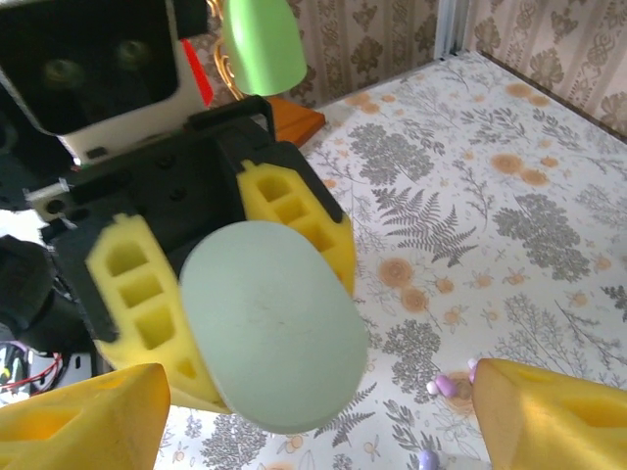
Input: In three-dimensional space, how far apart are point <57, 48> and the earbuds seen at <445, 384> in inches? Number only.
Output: 14.7
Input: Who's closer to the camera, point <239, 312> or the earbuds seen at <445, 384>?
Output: point <239, 312>
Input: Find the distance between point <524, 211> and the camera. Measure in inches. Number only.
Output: 18.9
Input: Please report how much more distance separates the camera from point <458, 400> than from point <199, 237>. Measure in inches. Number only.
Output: 7.7
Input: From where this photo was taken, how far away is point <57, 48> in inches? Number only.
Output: 3.4
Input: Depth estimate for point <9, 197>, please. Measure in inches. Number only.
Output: 8.8
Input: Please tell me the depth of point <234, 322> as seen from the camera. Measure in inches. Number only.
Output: 3.8
